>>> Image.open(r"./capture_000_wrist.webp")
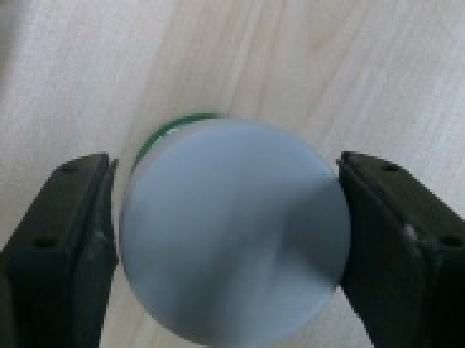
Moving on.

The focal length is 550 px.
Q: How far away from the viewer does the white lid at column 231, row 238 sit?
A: It's 3.7in away.
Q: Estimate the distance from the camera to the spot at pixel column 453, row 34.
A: The depth is 6.1in.
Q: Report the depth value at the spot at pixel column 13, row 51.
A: Depth: 5.3in.
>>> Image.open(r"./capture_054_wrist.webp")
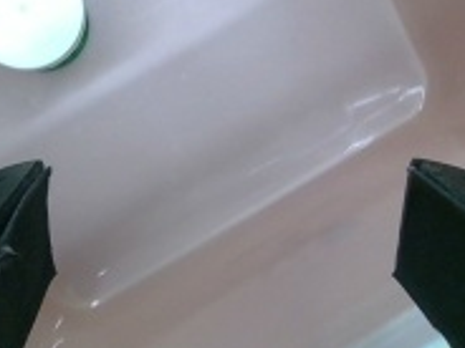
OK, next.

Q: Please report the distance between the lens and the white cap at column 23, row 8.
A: Depth: 6.9in.
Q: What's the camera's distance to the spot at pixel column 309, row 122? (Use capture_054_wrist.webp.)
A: The depth is 10.3in.
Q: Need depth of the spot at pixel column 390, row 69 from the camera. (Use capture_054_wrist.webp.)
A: Somewhere near 10.5in.
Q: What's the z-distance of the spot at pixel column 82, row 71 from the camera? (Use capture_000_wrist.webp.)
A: That's 5.5in.
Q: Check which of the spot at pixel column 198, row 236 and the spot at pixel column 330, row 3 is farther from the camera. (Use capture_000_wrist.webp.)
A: The spot at pixel column 330, row 3 is further away.
